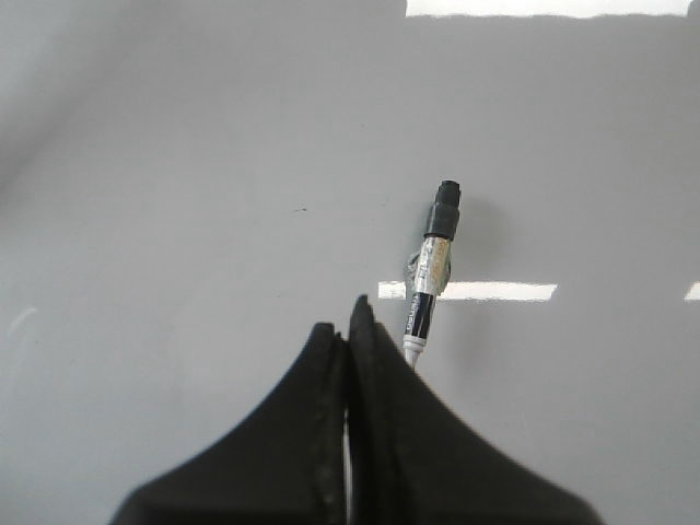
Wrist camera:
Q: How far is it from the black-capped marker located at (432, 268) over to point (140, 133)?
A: about 0.228 m
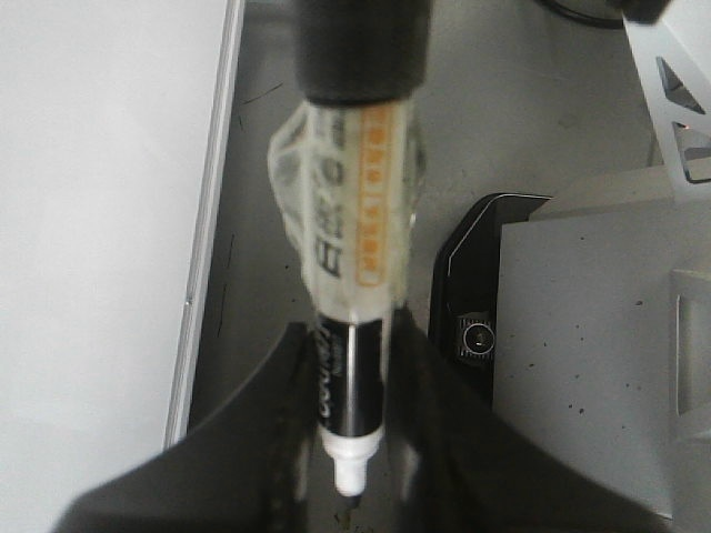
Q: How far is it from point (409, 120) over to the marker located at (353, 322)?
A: about 0.037 m
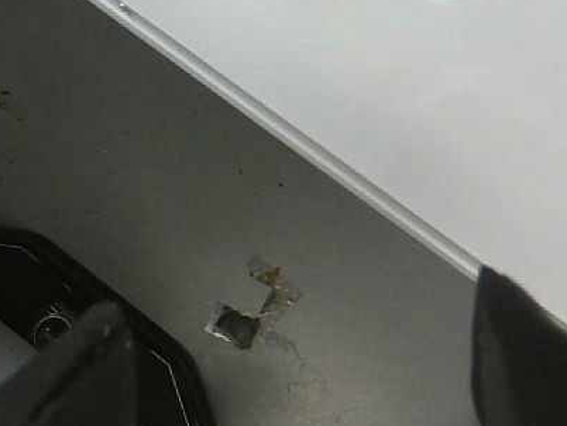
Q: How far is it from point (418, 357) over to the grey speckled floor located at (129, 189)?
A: about 0.531 m
